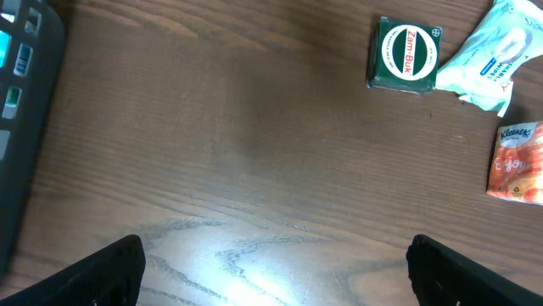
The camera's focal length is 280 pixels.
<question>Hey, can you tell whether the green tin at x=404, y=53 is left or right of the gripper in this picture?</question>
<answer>right</answer>
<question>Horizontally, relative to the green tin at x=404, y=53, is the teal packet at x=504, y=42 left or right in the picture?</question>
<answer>right</answer>
